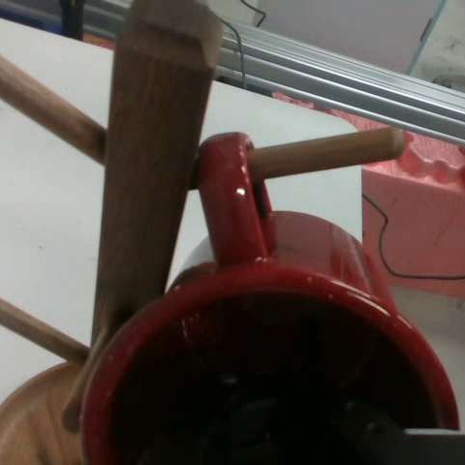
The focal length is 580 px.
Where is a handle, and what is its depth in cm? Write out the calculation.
Position in the image: (232, 195)
Endpoints: (219, 135), (241, 262)
Apparent size = sqrt((241 - 219)**2 + (262 - 135)**2) = 129 px
Real size ~ 3.7 cm
Distance = focal length * real size / apparent size = 580 * 3.7 / 129 = 16.6 cm
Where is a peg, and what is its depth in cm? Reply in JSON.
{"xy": [329, 153], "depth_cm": 15.7}
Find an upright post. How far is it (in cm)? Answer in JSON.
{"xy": [150, 155], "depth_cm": 14.8}
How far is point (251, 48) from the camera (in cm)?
84.8
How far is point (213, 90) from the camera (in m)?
0.659
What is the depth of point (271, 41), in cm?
87.5
